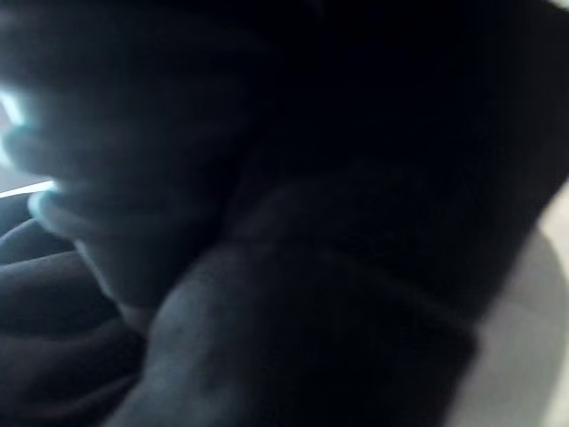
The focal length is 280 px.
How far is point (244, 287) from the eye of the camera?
0.219 feet

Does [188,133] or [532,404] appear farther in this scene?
[532,404]

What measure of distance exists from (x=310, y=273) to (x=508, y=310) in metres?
0.061

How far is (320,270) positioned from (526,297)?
69mm

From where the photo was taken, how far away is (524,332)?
0.080 m

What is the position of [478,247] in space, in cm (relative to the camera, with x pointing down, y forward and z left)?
(0.5, 7.3, -5.3)

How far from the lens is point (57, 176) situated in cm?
5.6

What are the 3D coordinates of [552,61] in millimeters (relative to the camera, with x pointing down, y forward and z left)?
(-40, 67, -69)

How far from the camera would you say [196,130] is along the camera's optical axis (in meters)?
0.057

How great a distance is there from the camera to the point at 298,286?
0.066m

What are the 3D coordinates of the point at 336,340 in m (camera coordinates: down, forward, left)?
(0.024, 0.060, -0.014)

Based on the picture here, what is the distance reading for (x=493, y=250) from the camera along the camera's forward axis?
74 mm

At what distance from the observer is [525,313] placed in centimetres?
8.2

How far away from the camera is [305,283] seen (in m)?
0.066

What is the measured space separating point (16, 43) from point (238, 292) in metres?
0.062

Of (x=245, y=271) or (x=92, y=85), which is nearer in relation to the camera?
(x=92, y=85)

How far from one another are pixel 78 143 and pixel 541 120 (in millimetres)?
107

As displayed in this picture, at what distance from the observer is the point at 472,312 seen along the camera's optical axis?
0.070 metres

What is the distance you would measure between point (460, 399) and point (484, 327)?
19 mm

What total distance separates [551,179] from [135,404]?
0.392ft

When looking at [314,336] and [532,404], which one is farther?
[532,404]
